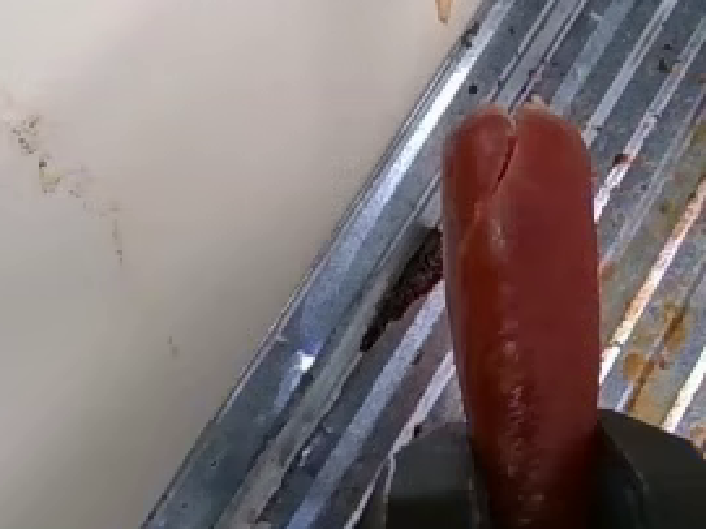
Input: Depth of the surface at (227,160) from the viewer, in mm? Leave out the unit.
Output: 164
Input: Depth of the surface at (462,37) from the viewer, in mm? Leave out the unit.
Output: 159
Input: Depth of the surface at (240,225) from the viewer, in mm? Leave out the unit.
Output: 160
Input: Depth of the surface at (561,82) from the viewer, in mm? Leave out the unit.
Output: 163
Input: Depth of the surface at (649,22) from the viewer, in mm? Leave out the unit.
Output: 167
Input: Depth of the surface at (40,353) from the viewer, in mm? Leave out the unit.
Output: 156
